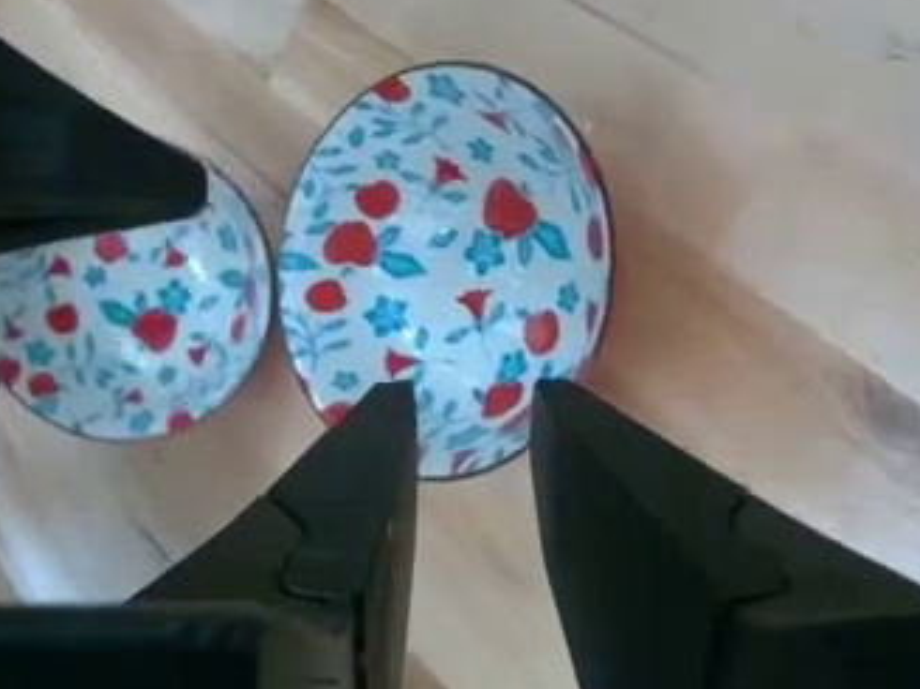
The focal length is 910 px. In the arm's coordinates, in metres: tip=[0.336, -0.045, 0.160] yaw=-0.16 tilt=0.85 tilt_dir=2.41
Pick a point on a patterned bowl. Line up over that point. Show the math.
Patterned bowl: pixel (443, 257)
Going straight down, the gripper lands at: (900, 372)
Gap right in the picture ~ -0.111 m
Gap up in the picture ~ 0.033 m
Picture right, in the arm's axes = (cos(yaw), sin(yaw)) = (cos(-0.16), sin(-0.16)) = (0.987, -0.159)
Picture up, in the arm's axes = (-sin(yaw), cos(yaw)) = (0.159, 0.987)
Move = gap right * picture right + gap up * picture up = -0.111 * (0.987, -0.159) + 0.033 * (0.159, 0.987) = (-0.104, 0.050) m
Goal = tip + move = (0.336, -0.045) + (-0.104, 0.050) = (0.232, 0.005) m
Length of the move = sqrt((-0.104)**2 + 0.050**2) = 0.115 m
Lined up before the move (within 0.02 m)? 0.115 >= 0.02, so no
